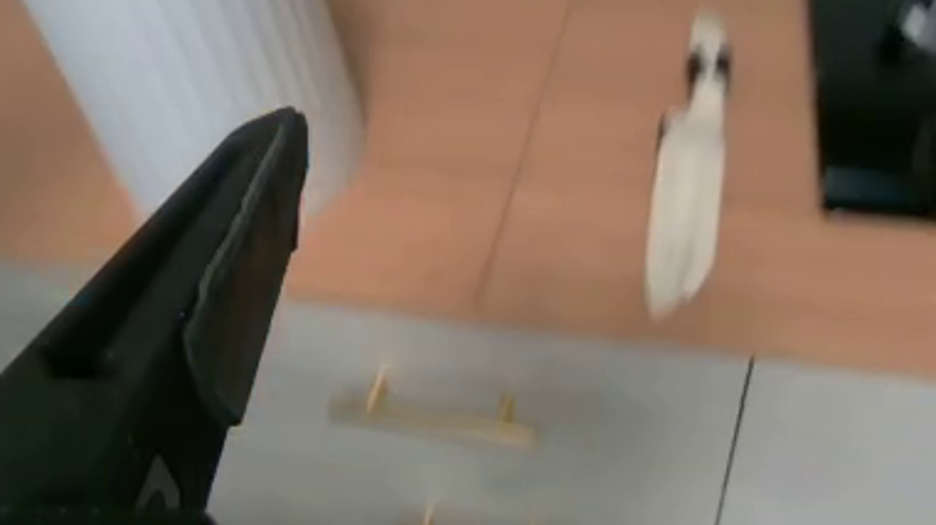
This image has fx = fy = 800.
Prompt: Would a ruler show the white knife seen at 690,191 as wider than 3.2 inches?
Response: No.

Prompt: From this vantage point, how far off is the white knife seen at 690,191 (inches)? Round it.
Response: Around 20 inches.

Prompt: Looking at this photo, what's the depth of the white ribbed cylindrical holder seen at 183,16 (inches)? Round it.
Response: Around 15 inches.

